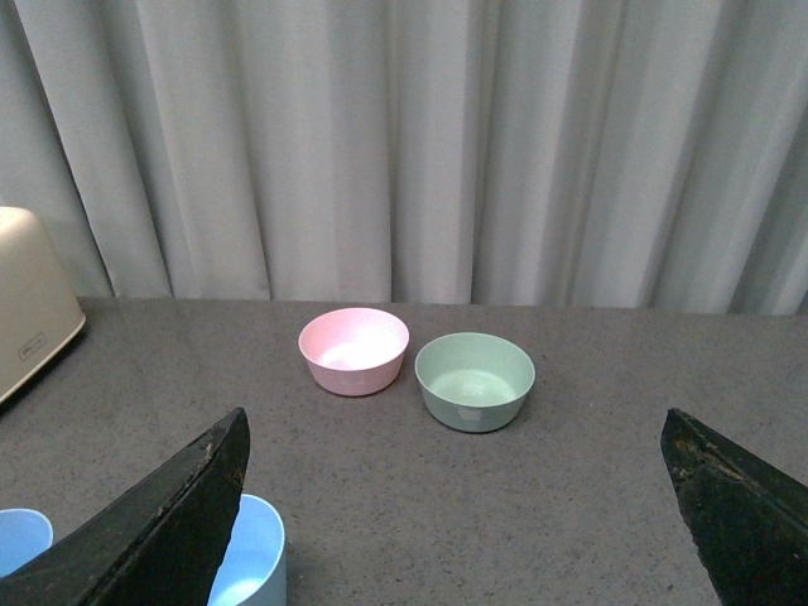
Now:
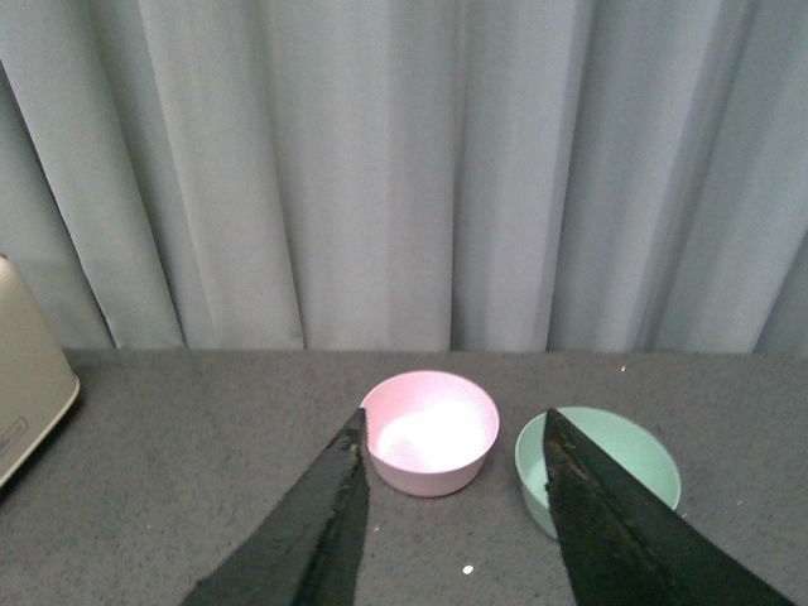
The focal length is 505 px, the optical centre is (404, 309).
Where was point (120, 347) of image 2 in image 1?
[119, 296]
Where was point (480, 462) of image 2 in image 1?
[391, 371]
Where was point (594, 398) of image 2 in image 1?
[499, 336]
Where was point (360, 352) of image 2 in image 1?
[316, 302]
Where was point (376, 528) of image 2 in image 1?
[309, 415]
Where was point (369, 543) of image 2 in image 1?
[301, 423]
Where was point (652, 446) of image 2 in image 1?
[522, 358]
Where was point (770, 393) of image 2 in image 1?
[642, 335]
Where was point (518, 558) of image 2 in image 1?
[411, 434]
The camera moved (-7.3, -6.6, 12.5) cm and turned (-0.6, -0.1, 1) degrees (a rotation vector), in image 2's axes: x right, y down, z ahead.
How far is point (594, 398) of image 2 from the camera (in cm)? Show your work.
Same point in image 1: (499, 336)
Lens distortion: small
Without the rotation = (499, 336) rotated by (0.6, 0.1, -1) degrees = (500, 329)
Disparity in x = 500 - 594 = -94 px
Pixels from centre = 500 - 404 = 96 px
Depth = (focal length * move right - pixels from centre * move ahead) / disparity = (505 * (-7.3) - 96 * 12.5) / (-94) = (-3686.5 - 1200) / (-94) = -4886.5 / (-94) = 52.0 cm
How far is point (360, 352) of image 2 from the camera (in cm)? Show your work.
Same point in image 1: (316, 302)
Lens distortion: small
Without the rotation = (316, 302) rotated by (0.6, 0.1, -1) degrees = (317, 298)
Disparity in y = 298 - 352 = -54 px
Pixels from centre = 298 - 309 = -11 px
Depth = (focal length * move down - pixels from centre * move ahead) / disparity = (505 * (-6.6) - (-11) * 12.5) / (-54) = (-3333 - (-137.5)) / (-54) = -3195.5 / (-54) = 59.2 cm
